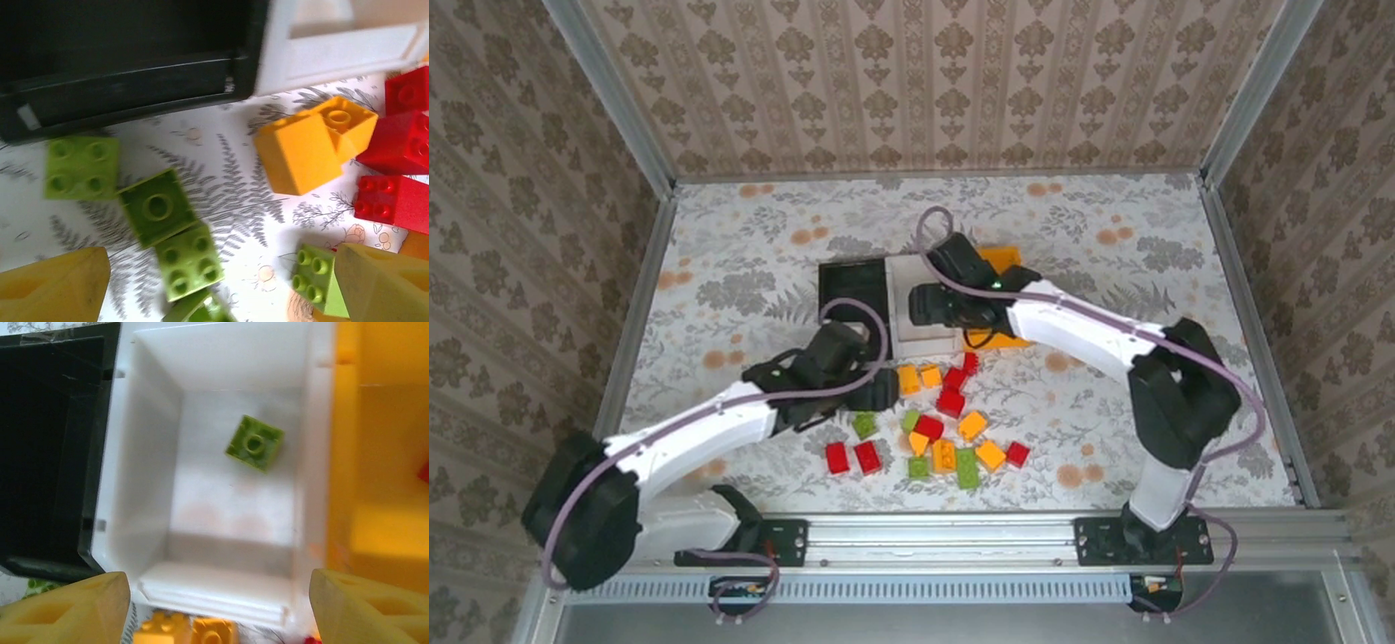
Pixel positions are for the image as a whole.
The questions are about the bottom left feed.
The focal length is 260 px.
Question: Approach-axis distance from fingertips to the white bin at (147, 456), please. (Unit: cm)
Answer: ~10 cm

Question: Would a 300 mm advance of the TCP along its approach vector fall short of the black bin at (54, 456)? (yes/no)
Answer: no

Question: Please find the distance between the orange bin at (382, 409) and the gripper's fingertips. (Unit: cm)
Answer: ~17 cm

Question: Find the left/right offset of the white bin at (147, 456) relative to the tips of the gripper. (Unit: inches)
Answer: left: 2 in

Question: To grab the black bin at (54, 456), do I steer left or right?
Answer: left

